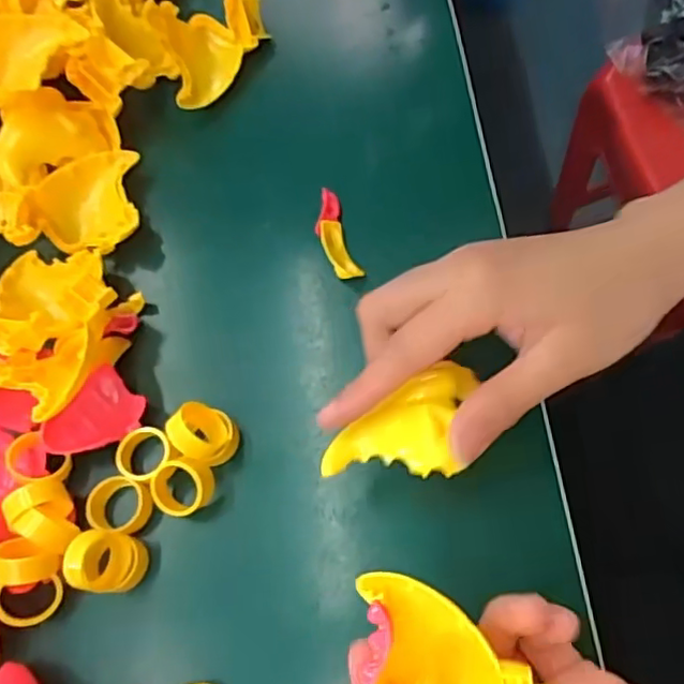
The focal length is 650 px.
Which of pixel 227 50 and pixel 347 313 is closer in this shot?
pixel 347 313

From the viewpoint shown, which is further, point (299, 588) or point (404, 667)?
point (299, 588)

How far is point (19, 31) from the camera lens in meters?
0.39

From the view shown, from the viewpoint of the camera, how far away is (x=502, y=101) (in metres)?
1.17

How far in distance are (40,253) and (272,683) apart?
0.25 m

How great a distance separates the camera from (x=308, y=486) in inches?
12.00

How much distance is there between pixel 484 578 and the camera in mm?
268

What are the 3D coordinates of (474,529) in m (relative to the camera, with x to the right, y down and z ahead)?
(0.060, 0.084, 0.278)

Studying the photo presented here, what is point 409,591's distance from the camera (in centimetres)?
19.8

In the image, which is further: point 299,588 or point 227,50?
point 227,50

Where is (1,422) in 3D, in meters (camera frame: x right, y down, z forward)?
(-0.154, 0.040, 0.331)

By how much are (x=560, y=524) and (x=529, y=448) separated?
0.117 ft

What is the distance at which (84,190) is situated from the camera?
38.6cm

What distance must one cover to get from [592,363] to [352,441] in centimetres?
9.7

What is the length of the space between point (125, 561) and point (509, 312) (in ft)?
0.65

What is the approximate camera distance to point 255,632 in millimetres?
288

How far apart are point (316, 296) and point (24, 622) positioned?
19.3 cm

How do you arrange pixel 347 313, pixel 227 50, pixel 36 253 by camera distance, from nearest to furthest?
pixel 347 313 → pixel 36 253 → pixel 227 50

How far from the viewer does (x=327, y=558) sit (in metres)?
0.29

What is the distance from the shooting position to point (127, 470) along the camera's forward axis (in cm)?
31.5

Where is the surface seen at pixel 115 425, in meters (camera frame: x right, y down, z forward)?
(-0.104, 0.042, 0.328)

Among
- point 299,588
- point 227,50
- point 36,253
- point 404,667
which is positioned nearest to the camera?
point 404,667

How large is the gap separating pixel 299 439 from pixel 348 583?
0.235 feet
